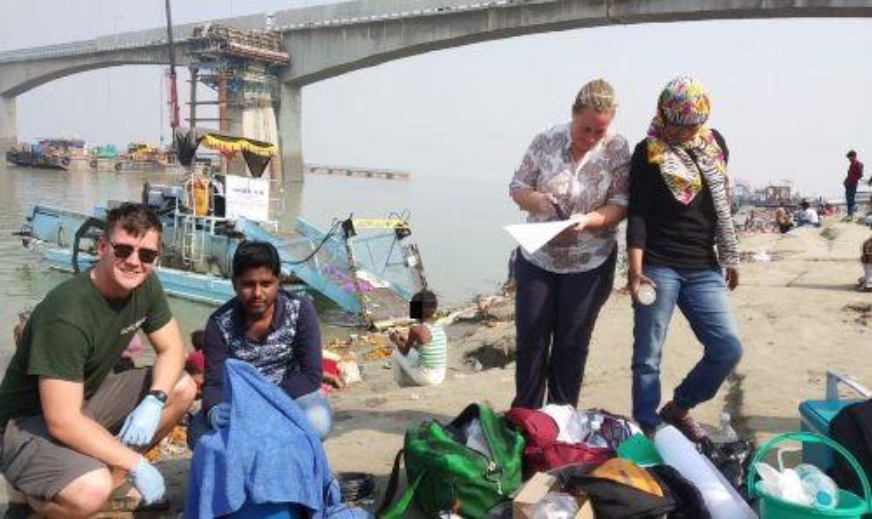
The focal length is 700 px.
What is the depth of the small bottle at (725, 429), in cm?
379.3
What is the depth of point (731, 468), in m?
3.055
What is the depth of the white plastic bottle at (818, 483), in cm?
225.6
